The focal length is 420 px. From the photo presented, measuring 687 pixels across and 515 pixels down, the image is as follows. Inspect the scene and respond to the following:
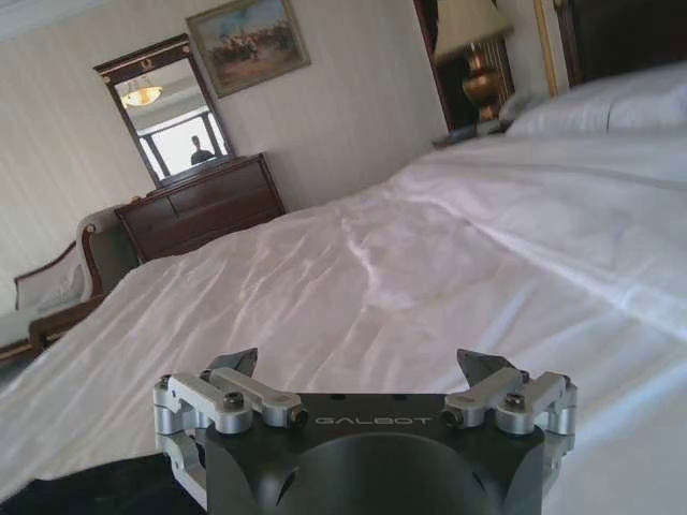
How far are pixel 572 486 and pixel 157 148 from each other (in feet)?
11.57

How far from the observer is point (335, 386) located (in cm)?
50.3

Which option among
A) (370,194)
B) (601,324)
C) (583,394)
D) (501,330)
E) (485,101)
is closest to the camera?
(583,394)

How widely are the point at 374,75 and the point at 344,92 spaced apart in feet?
0.91

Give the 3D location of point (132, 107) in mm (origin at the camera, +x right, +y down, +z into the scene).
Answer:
(-1566, -1168, 3162)

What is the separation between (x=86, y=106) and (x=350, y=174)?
209.2 centimetres

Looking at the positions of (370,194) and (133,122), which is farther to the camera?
(133,122)

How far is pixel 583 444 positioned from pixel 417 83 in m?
3.52

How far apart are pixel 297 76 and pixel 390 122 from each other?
2.721ft

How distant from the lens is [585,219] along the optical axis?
1.881 feet

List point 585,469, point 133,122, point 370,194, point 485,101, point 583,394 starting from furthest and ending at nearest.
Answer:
point 133,122
point 485,101
point 370,194
point 583,394
point 585,469

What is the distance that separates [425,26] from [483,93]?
1.32 metres

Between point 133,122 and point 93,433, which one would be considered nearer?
point 93,433

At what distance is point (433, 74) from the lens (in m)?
3.40

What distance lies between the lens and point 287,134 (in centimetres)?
339.6

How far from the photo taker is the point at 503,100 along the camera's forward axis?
7.574 feet

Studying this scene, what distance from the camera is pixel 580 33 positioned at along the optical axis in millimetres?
1724

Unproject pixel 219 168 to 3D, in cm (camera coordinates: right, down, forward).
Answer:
(-84.3, -65.3, 296.3)

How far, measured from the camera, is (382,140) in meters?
3.51

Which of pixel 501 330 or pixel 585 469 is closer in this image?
pixel 585 469

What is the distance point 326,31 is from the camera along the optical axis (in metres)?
3.23

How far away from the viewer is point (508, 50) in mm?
2293

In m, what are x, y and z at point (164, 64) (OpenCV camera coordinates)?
(-1.304, -1.474, 3.118)
